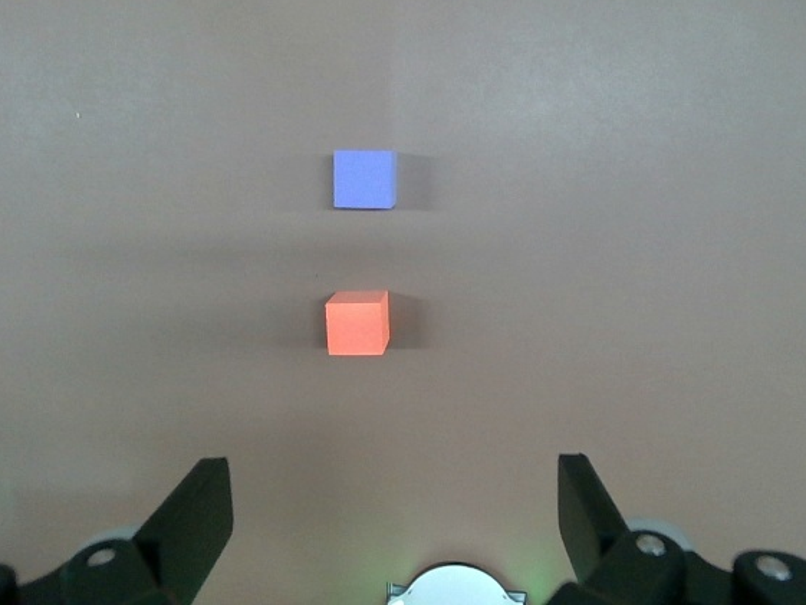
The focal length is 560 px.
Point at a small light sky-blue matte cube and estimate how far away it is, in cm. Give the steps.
Location: (362, 173)
Edges: (334, 179), (395, 179)
Apparent size = 395 - 334 = 61 px
True size ≈ 6.6 cm
Distance from the camera = focal length × true size / apparent size = 560 × 6.6 / 61 = 60.6 cm
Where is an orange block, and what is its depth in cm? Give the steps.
Location: (357, 313)
Edges: (326, 322), (388, 322)
Apparent size = 388 - 326 = 62 px
True size ≈ 6.9 cm
Distance from the camera = focal length × true size / apparent size = 560 × 6.9 / 62 = 62.3 cm
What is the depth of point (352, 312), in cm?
61.6
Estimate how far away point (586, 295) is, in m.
0.655
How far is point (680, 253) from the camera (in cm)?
63.9
